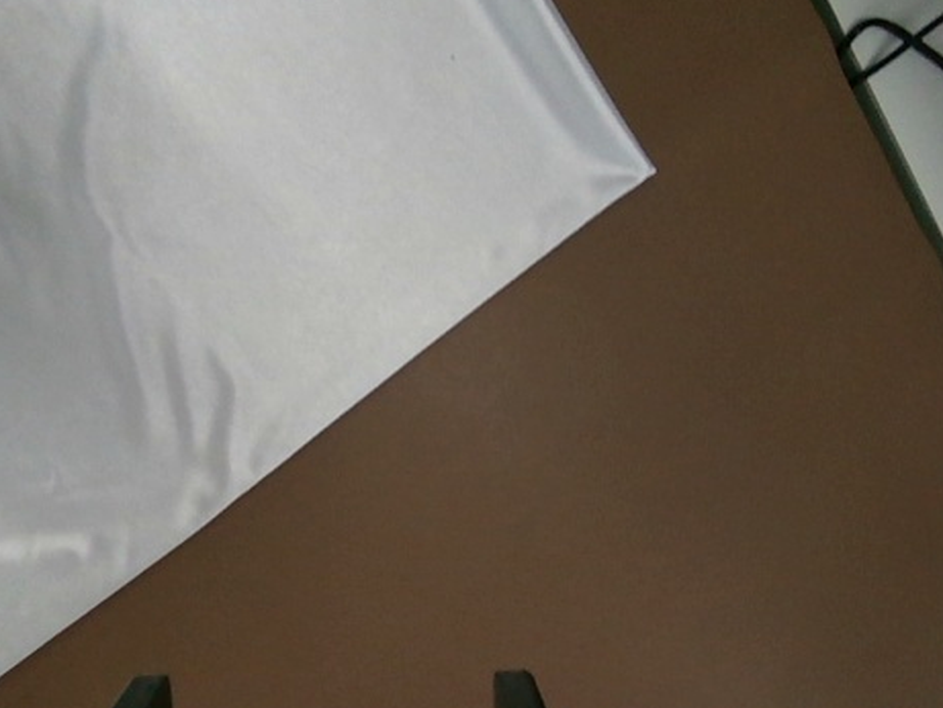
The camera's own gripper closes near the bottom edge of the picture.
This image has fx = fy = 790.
> Estimate the distance from the camera to the cloth at (74, 256). (in centimeters) Round it.
The distance between the lens and the cloth at (74, 256) is 53 cm.
> For alignment with the cloth at (74, 256), how should the TCP move sideways and vertically in the tool frame, in centimeters? Round it.
Before approaching the cloth at (74, 256), the arm must first move 19 cm left and 12 cm up.
